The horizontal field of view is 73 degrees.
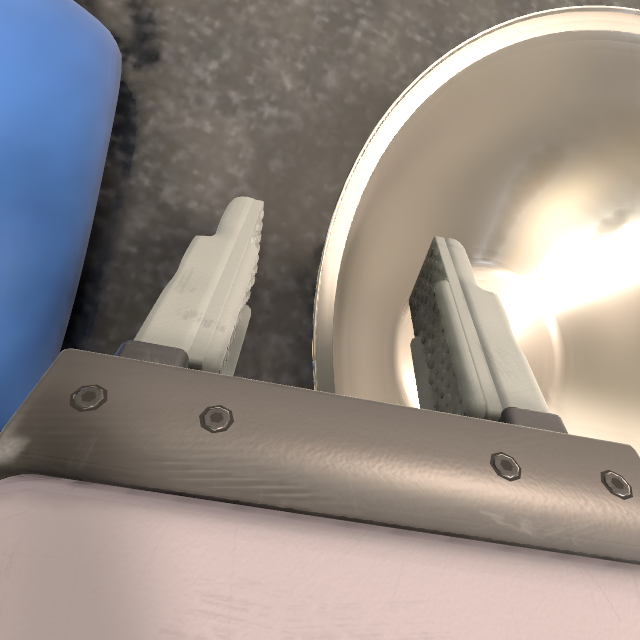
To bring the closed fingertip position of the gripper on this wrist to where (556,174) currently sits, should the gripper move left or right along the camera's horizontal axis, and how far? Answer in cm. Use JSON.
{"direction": "right", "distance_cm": 12.4}

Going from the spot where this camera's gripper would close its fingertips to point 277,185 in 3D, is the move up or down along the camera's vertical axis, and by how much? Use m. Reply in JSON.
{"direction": "up", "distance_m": 0.058}

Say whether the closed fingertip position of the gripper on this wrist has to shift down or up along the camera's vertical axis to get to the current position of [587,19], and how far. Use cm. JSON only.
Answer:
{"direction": "up", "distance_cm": 9.1}

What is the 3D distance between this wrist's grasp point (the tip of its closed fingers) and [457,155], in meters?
0.11

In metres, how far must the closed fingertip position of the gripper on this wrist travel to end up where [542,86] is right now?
0.13

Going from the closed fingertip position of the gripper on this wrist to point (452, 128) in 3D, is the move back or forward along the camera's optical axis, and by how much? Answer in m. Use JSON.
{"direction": "forward", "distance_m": 0.043}

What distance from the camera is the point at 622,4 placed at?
1.084ft

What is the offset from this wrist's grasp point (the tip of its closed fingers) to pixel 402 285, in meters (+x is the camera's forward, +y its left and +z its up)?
(0.103, -0.041, -0.003)

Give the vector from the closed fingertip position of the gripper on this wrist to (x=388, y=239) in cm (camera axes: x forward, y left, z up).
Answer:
(7.6, -2.9, 1.9)

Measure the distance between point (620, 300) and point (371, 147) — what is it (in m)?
0.21

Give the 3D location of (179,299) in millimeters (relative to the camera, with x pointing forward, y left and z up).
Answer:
(94, 31, 4)

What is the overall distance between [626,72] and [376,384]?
18.2cm

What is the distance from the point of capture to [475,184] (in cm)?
24.0

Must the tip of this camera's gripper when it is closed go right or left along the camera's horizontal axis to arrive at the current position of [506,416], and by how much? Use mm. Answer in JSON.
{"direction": "right", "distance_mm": 29}

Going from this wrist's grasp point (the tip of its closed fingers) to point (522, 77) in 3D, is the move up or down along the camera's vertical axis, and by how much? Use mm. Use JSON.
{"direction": "up", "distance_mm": 78}

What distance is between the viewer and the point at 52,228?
19.7 cm

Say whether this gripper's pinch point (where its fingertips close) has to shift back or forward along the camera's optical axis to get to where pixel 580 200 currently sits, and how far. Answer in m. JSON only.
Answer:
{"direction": "forward", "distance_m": 0.098}

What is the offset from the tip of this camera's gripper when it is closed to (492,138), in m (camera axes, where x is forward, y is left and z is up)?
(0.065, -0.079, 0.068)

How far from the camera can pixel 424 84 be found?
147mm

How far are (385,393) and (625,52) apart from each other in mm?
187
